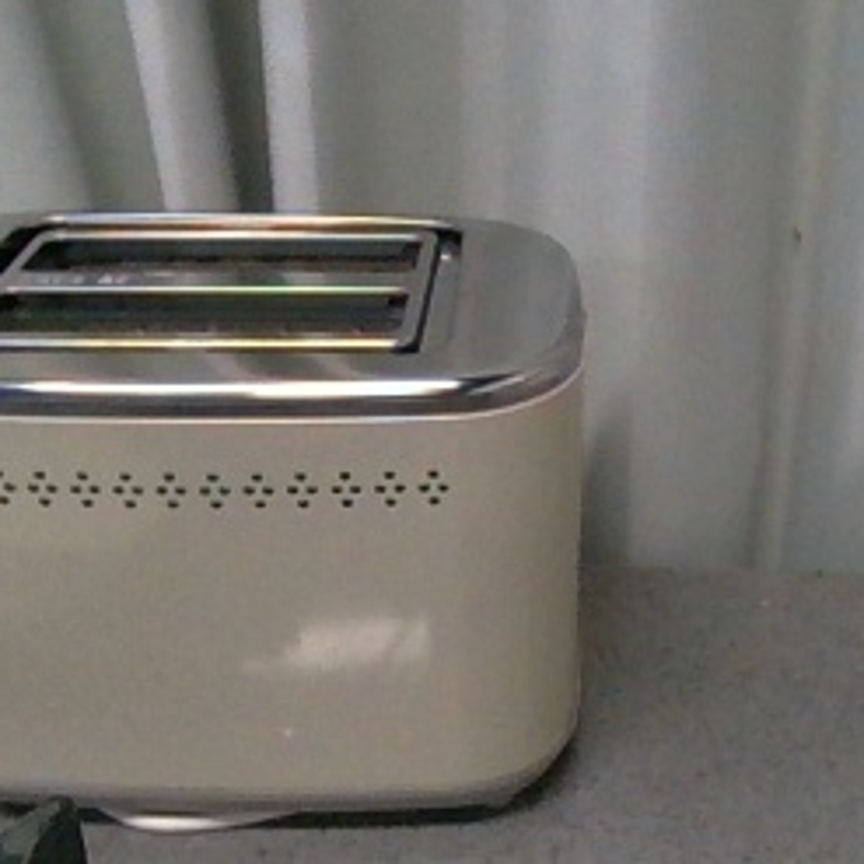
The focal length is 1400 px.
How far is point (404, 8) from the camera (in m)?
0.589
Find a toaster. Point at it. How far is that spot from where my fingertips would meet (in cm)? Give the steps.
Where the fingertips would meet: pixel (625, 837), depth ≈ 10.0 cm
Toaster: pixel (215, 491), depth ≈ 43.1 cm
Ahead = object depth - fingertip depth = 43.1 - 10.0 = 33.1 cm
Right of the fingertips ≈ -10.1 cm
Down from the fingertips ≈ -3.3 cm
Total distance = sqrt(ahead^2 + right^2 + down^2) = sqrt(33.1^2 + (-10.1)^2 + (-3.3)^2) = 34.8 cm
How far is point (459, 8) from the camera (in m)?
0.595
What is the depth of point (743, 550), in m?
0.707
